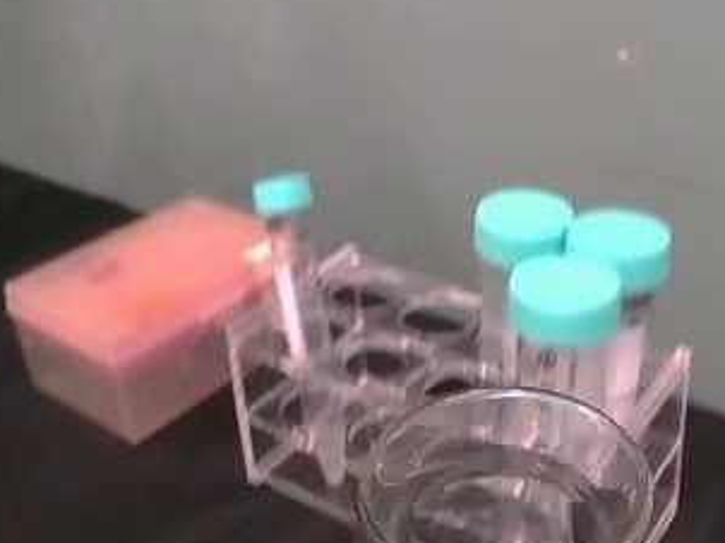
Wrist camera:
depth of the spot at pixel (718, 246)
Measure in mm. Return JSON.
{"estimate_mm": 684}
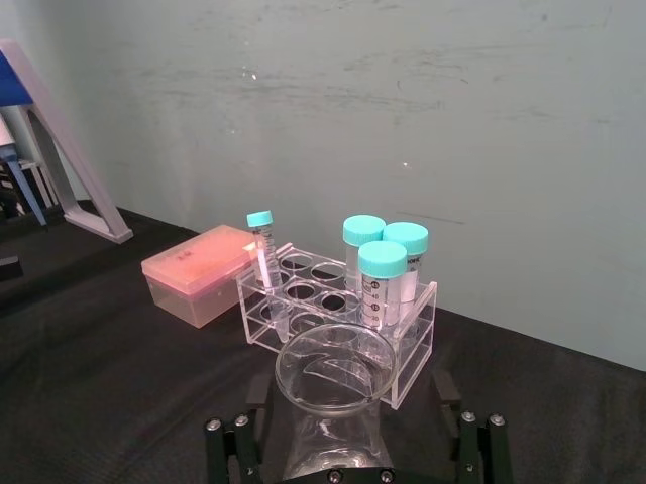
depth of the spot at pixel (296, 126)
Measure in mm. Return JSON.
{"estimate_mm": 765}
